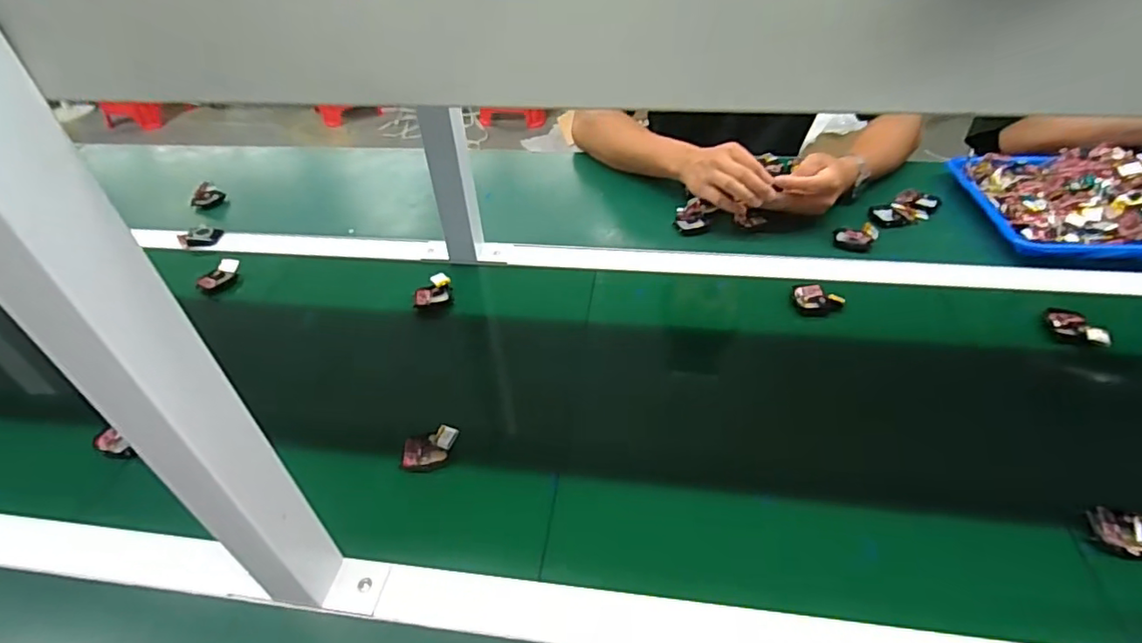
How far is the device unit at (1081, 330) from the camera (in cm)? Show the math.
Endpoints: (1043, 322), (1110, 332)
Actual size ~ 7.1 cm
Size in the image = sqrt((1110 - 1043)**2 + (332 - 322)**2) = 68 px
Focal length ~ 570 px
Depth = focal length * actual size / size in the image = 570 * 7.1 / 68 = 59.5 cm
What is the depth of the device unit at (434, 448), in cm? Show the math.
Endpoints: (401, 460), (458, 436)
Actual size ~ 5.7 cm
Size in the image = sqrt((458 - 401)**2 + (460 - 436)**2) = 62 px
Depth = focal length * actual size / size in the image = 570 * 5.7 / 62 = 52.4 cm
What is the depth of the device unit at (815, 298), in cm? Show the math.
Endpoints: (791, 299), (845, 299)
Actual size ~ 6.3 cm
Size in the image = 845 - 791 = 54 px
Depth = focal length * actual size / size in the image = 570 * 6.3 / 54 = 66.5 cm
